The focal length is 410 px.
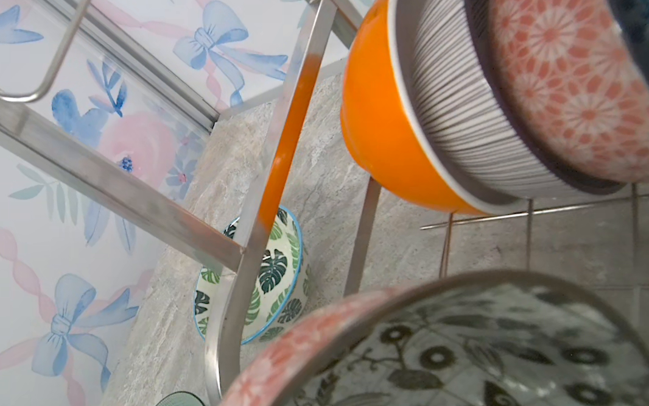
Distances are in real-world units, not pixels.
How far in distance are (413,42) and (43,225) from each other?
52.9 cm

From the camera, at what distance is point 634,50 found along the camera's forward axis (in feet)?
0.478

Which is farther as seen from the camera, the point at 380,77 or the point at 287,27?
the point at 287,27

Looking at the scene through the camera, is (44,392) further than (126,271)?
No

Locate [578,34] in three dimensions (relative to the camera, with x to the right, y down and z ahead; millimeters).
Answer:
(68, -44, 153)

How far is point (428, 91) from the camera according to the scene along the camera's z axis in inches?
7.18

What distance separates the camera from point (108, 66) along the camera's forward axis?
1.918 feet

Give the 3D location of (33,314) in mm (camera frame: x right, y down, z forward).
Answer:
(-401, 143, 475)

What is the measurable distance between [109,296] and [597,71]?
1.961 feet

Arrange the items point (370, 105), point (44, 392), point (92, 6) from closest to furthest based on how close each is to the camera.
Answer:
point (370, 105), point (44, 392), point (92, 6)

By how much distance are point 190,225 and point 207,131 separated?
0.587m

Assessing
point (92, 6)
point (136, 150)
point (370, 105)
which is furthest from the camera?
point (136, 150)

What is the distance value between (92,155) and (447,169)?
0.133 meters

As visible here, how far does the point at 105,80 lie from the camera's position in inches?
22.84

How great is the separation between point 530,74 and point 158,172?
0.583 metres

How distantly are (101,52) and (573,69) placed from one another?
0.609 meters

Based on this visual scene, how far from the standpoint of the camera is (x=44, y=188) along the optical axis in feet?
1.644

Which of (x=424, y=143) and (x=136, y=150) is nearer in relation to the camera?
(x=424, y=143)

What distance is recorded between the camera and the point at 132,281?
59.4cm

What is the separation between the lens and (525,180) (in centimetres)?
18.1

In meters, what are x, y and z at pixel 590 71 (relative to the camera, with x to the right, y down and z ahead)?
(0.071, -0.034, 0.153)

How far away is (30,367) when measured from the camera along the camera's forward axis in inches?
18.33

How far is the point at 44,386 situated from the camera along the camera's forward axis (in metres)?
0.479
